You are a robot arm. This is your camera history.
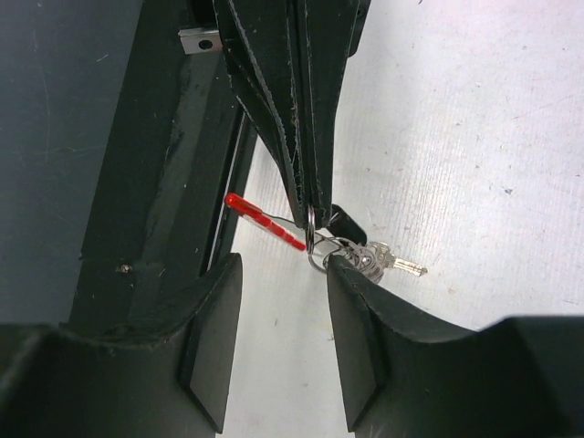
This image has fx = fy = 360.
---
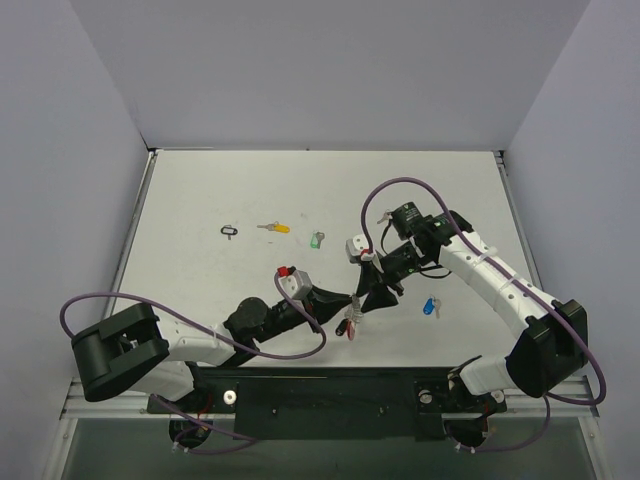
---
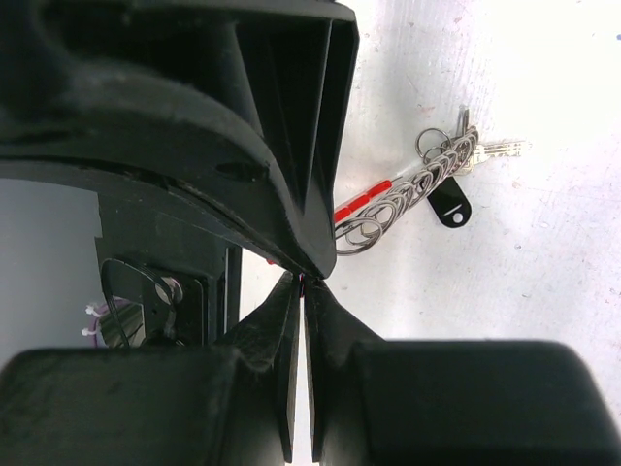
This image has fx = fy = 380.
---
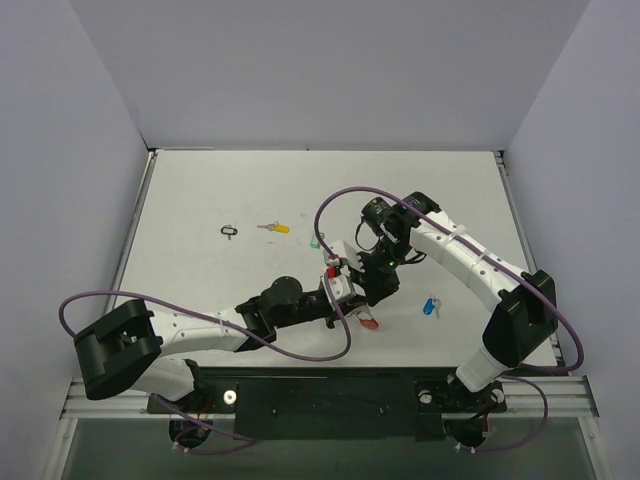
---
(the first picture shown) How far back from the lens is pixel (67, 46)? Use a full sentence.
Looking through the camera, pixel (67, 46) is about 39.5 centimeters away.

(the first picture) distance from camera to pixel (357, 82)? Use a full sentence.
By my estimate, pixel (357, 82) is 32.5 centimeters from the camera.

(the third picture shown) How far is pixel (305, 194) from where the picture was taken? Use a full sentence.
Pixel (305, 194) is at a depth of 10.5 centimeters.

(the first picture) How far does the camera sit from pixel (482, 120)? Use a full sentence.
The estimated depth of pixel (482, 120) from the camera is 30.0 centimeters.

